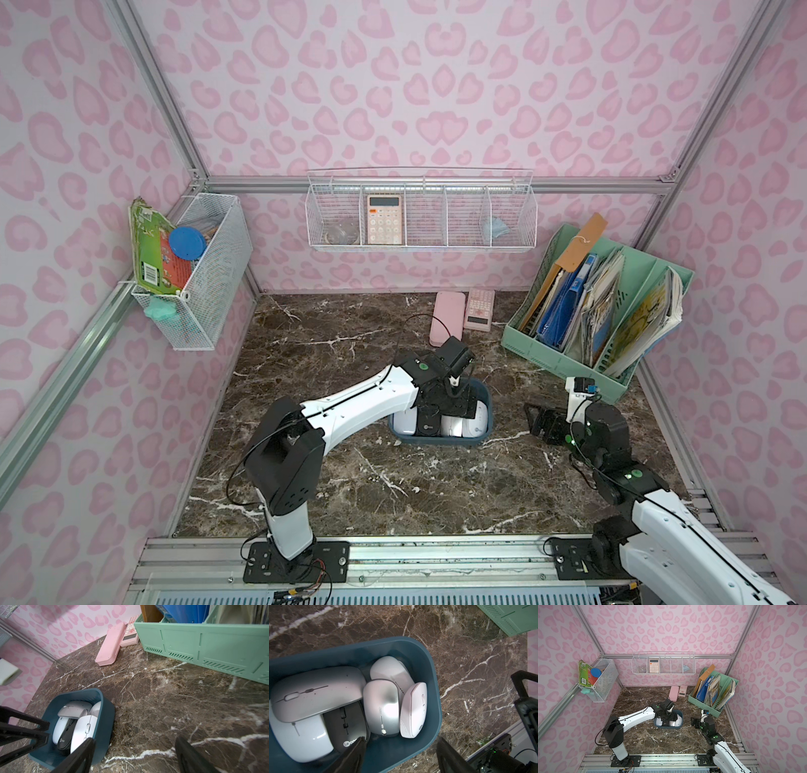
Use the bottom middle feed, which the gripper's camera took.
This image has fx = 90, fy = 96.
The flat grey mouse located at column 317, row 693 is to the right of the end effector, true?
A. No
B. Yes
A. No

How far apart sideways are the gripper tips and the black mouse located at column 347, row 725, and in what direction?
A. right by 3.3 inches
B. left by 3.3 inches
B. left by 3.3 inches

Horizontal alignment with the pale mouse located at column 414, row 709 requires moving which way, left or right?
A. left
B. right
B. right

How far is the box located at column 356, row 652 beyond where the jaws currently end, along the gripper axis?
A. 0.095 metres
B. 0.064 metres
B. 0.064 metres

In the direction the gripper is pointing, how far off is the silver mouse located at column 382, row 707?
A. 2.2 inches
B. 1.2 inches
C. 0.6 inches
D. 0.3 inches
A. 2.2 inches

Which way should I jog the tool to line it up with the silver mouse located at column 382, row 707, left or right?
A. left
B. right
A. left

